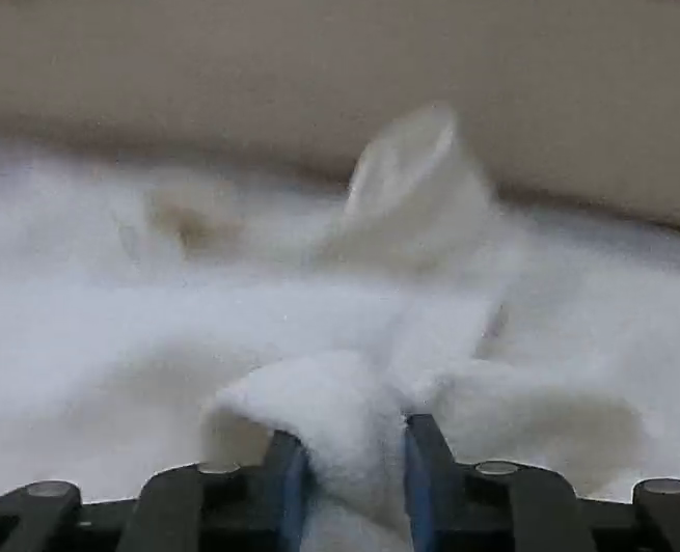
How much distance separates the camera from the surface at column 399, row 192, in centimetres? 40.6 cm
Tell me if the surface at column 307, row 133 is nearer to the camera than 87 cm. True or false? true
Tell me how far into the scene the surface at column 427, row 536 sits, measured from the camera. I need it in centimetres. 9.3 cm
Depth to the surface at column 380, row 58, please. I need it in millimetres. 534 mm
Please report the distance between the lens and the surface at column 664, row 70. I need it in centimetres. 45.3 cm
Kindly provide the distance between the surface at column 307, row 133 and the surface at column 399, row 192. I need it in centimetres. 20.6 cm
